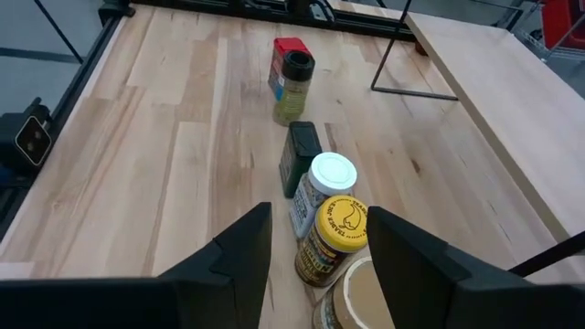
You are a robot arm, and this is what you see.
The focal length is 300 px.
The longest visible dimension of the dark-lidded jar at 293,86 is 4in.
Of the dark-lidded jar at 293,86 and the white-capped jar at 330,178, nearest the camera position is the white-capped jar.
